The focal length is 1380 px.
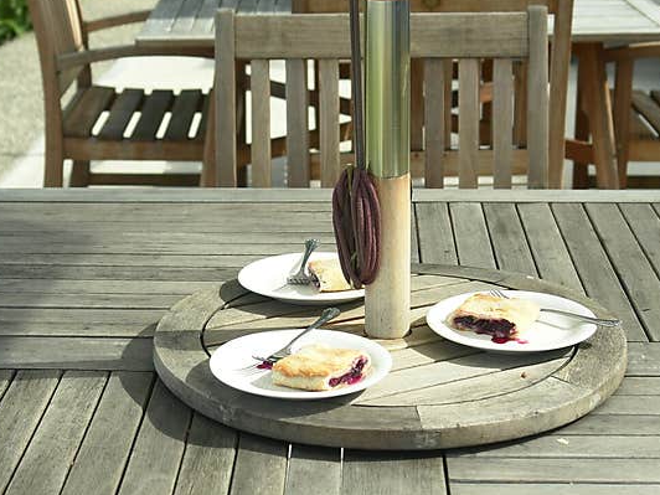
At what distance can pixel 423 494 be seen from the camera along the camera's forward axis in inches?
51.4

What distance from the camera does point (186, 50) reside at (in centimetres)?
366

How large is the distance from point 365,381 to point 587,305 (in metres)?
0.39

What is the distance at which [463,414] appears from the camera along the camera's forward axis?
140 centimetres

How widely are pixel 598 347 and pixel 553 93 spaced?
1483 mm

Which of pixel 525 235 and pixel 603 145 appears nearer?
pixel 525 235

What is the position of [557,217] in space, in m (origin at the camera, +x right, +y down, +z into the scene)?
(0.36, -0.05, 2.17)

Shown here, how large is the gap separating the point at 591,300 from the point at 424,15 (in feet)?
3.10

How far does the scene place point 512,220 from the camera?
2.17 metres

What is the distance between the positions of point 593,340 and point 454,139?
11.3 ft

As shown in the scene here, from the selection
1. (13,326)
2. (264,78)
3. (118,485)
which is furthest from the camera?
(264,78)

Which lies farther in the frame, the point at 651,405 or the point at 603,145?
the point at 603,145

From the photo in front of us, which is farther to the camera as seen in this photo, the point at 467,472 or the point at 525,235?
the point at 525,235

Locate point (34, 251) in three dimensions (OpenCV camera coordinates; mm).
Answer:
(-432, 5, 2012)

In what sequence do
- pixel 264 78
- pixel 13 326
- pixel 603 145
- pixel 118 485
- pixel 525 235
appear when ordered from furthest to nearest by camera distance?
pixel 603 145
pixel 264 78
pixel 525 235
pixel 13 326
pixel 118 485

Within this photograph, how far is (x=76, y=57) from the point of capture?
366 cm

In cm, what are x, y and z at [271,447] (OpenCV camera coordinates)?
(-6, 20, 140)

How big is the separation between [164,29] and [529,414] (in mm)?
2533

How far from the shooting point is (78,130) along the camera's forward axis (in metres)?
3.67

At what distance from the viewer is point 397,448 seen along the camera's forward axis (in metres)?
1.38

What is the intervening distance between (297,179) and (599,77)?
57.7 inches

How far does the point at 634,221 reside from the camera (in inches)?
84.4

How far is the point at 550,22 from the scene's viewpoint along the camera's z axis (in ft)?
11.8
